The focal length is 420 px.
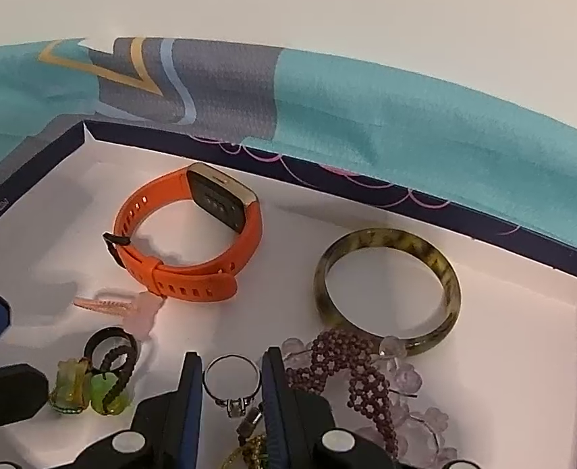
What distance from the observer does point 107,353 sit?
14.3cm

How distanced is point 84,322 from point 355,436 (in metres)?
0.127

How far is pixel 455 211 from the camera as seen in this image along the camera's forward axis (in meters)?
0.166

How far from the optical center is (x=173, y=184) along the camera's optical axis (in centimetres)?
19.8

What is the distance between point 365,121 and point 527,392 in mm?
172

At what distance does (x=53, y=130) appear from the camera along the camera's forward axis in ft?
0.876

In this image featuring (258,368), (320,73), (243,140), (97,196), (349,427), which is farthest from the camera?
(243,140)

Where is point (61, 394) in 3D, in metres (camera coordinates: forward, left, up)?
(0.124, 0.080, -0.057)

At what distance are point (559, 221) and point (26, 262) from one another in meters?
0.301

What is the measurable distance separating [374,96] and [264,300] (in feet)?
0.460

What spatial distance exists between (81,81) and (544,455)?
1.327 ft

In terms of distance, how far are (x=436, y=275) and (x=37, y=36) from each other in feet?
1.356

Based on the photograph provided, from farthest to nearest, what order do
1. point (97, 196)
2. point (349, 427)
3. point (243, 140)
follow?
1. point (243, 140)
2. point (97, 196)
3. point (349, 427)

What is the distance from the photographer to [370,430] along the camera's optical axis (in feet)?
0.374

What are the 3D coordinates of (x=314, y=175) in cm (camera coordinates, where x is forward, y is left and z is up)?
(18.5, -1.2, 2.7)

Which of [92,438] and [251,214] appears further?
[251,214]

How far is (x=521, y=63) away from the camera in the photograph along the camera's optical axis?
0.194 meters

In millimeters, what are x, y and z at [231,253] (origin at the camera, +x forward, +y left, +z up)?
(161, 22, -7)

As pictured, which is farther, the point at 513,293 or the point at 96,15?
the point at 96,15

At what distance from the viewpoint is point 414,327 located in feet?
0.512

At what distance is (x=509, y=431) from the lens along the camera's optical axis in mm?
125

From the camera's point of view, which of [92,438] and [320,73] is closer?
[92,438]

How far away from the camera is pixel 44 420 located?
124 mm
